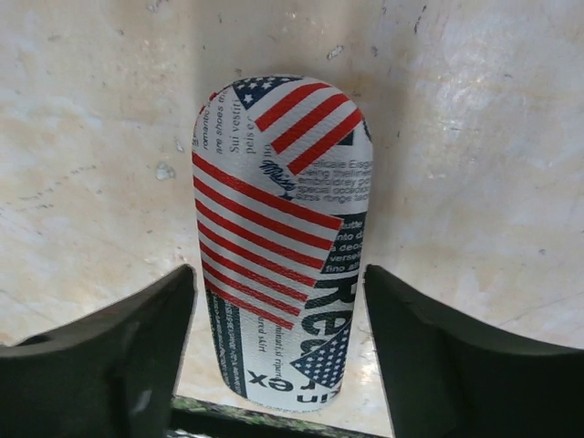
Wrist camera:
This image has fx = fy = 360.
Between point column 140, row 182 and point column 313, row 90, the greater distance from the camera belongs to point column 140, row 182.
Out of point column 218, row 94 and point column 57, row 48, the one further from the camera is point column 57, row 48.
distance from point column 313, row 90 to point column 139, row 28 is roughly 0.071 meters
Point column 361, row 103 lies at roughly 0.129 meters from the camera.
